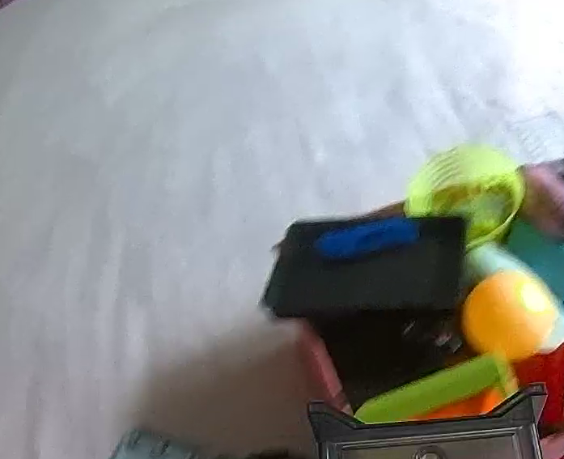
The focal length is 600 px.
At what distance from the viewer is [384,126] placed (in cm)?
56.3

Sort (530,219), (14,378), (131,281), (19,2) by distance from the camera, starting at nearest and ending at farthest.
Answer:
(530,219), (14,378), (131,281), (19,2)

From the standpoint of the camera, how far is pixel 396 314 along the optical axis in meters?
0.267

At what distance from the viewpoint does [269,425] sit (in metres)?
0.359

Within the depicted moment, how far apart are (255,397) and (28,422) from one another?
0.175 meters

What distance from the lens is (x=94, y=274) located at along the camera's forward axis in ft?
1.611

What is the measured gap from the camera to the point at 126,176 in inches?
22.91

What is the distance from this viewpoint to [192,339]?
421mm

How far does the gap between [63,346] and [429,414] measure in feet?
1.014

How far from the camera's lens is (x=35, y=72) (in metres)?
0.839

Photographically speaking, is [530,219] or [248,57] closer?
[530,219]

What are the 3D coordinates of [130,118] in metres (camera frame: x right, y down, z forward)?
(-0.173, -0.127, 0.660)

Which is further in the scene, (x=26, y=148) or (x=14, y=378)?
(x=26, y=148)

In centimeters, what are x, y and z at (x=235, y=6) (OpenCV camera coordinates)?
(-8.1, -32.4, 84.0)

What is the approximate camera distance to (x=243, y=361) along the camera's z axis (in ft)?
1.306

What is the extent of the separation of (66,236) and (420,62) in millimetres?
403

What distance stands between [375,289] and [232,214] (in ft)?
0.811

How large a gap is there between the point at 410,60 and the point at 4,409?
1.718 ft

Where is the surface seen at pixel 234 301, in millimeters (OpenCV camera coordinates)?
(-35, 51, 438)

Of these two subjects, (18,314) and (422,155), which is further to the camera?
(422,155)

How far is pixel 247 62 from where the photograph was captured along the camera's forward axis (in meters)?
0.700

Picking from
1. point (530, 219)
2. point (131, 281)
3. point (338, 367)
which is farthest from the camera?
point (131, 281)

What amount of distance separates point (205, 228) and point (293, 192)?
0.080 metres
